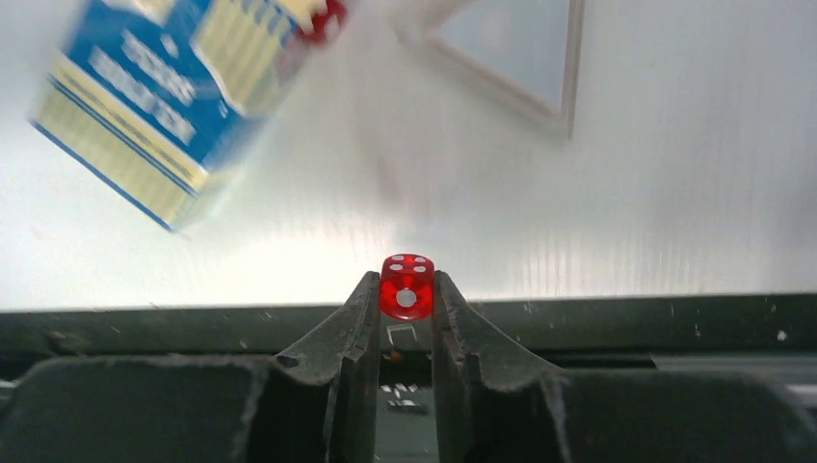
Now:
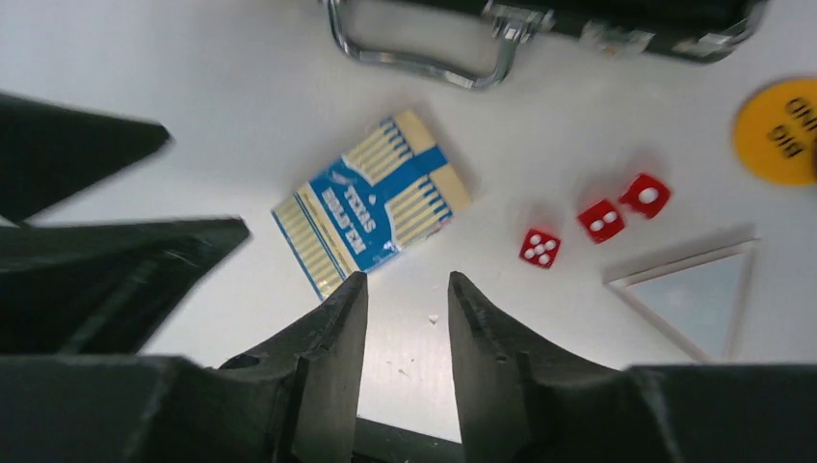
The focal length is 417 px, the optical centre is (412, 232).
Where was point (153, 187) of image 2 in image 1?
out of view
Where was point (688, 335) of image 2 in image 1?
[519, 82]
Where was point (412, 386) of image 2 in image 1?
[214, 245]
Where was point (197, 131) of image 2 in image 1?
out of view
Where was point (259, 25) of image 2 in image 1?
out of view
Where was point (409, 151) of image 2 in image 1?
out of view
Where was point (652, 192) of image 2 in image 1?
out of view
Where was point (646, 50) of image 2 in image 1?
out of view
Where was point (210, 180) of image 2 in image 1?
out of view
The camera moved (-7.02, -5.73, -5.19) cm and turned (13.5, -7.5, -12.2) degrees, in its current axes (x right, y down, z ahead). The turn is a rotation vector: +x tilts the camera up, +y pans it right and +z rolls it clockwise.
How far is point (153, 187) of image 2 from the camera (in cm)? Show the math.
Match in image 1: out of view, so can't triangulate
Depth by eye ≈ 30.0 cm
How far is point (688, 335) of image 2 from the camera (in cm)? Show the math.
Match in image 1: (519, 82)
Lens distortion: small
Corrected for the turn = (519, 82) rotated by (-13.5, 7.5, 12.2) degrees = (592, 212)
Disparity in y = 212 - 335 = -123 px
Pixels from centre = 212 - 232 = -20 px
Depth = (focal length · move down - pixels from centre · move ahead) / disparity = (417 · (-5.73) - (-20) · (-5.19)) / (-123) = (-2389.41 - 103.8) / (-123) = -2493.21 / (-123) = 20.3 cm
